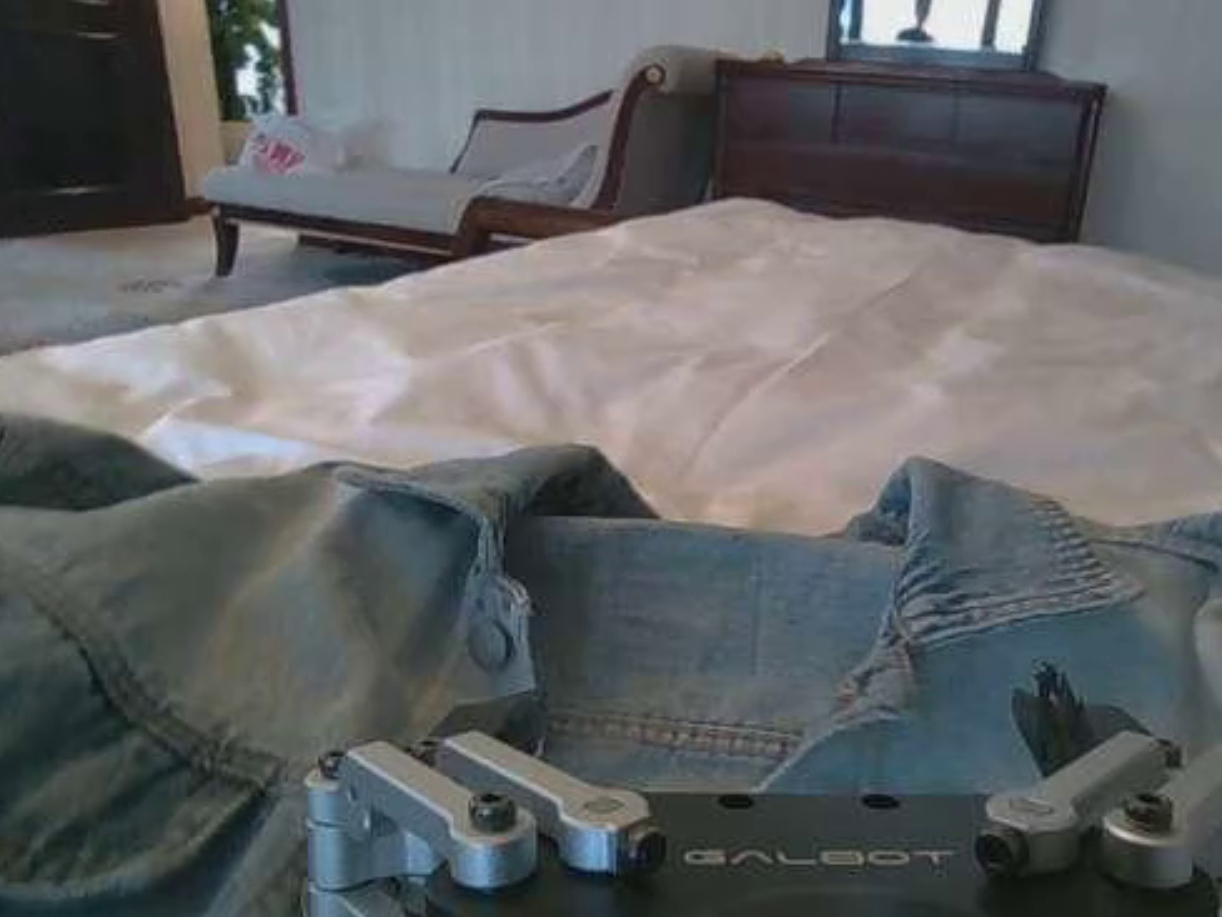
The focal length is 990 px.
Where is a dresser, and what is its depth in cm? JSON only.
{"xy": [845, 139], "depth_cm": 298.4}
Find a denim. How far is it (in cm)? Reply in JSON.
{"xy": [166, 640], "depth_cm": 29.0}
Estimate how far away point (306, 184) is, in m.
3.491
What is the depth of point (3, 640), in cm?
25.7
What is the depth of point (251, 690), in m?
0.294
